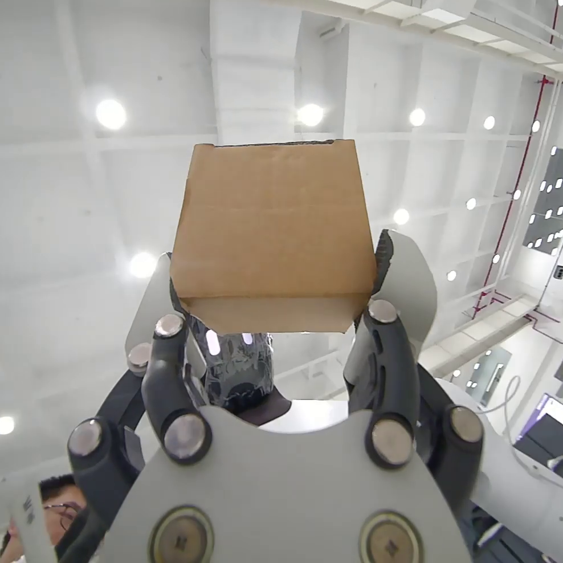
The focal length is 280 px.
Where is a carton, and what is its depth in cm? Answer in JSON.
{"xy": [272, 229], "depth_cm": 10.9}
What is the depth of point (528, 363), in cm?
490.7
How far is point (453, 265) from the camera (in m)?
5.485
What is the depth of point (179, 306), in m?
0.100
